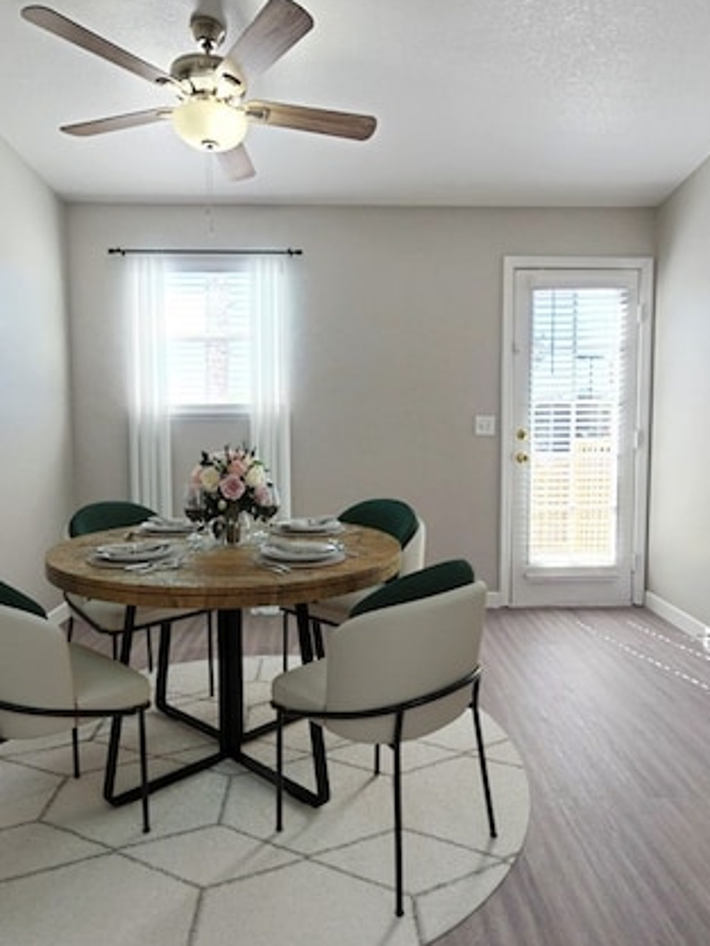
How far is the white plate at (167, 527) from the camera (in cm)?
240.2
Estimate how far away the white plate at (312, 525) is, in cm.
239.8
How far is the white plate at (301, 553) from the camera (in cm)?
192.9
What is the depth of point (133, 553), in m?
1.920
